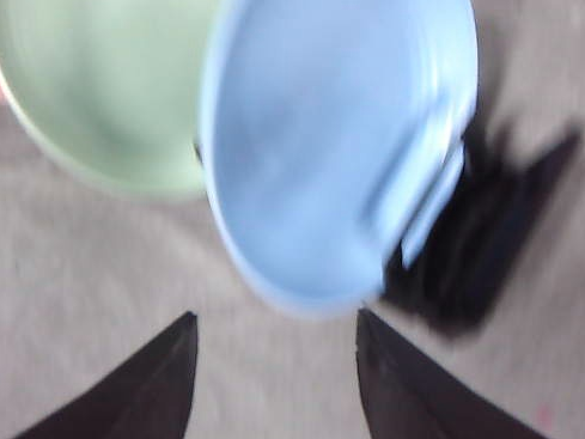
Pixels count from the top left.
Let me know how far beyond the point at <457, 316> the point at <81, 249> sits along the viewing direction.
Approximately 6.3 cm.
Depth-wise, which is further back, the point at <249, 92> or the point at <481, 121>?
The point at <481, 121>.
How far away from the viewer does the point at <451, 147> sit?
Approximately 30.3 cm.
